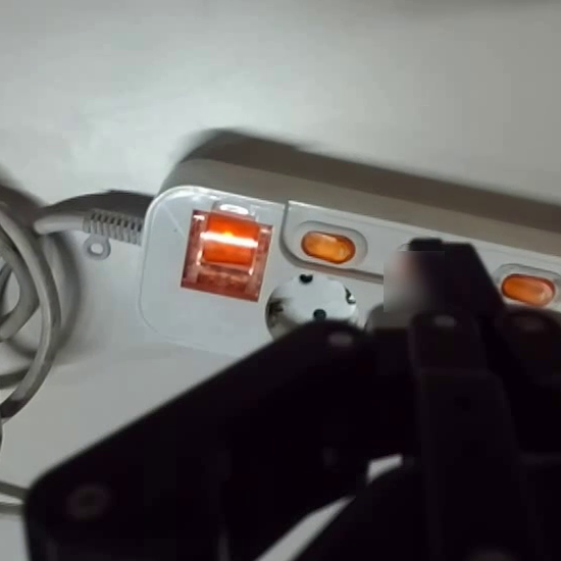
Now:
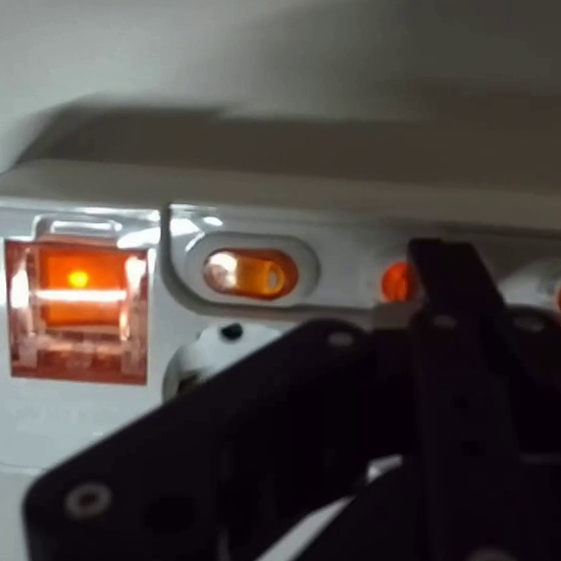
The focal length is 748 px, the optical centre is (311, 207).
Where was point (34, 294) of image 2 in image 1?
[201, 241]
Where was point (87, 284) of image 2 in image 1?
[232, 239]
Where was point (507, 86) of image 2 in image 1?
[485, 163]
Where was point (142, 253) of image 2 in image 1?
[269, 227]
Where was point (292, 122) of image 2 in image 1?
[353, 162]
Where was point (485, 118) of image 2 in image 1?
[468, 179]
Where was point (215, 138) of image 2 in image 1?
[305, 163]
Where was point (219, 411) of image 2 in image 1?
on the gripper
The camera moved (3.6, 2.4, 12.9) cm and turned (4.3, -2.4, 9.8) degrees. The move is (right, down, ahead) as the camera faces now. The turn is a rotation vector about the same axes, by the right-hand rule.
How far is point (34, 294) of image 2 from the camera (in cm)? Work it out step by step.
Match in image 1: (201, 241)
Lens distortion: small
Corrected for the turn = (201, 241) rotated by (-4.3, 2.4, -9.8) degrees = (244, 313)
Disparity in x = 244 - 34 = 210 px
Pixels from centre = 244 - 311 = -67 px
Depth = (focal length · move right - pixels from centre · move ahead) / disparity = (748 · 3.6 - (-67) · 12.9) / 210 = (2692.8 - (-864.3)) / 210 = 3557.1 / 210 = 16.9 cm
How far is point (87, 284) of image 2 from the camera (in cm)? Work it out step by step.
Match in image 1: (232, 239)
Lens distortion: small
Corrected for the turn = (232, 239) rotated by (-4.3, 2.4, -9.8) degrees = (274, 305)
Disparity in x = 274 - 87 = 187 px
Pixels from centre = 274 - 311 = -37 px
Depth = (focal length · move right - pixels from centre · move ahead) / disparity = (748 · 3.6 - (-37) · 12.9) / 187 = (2692.8 - (-477.3)) / 187 = 3170.1 / 187 = 17.0 cm
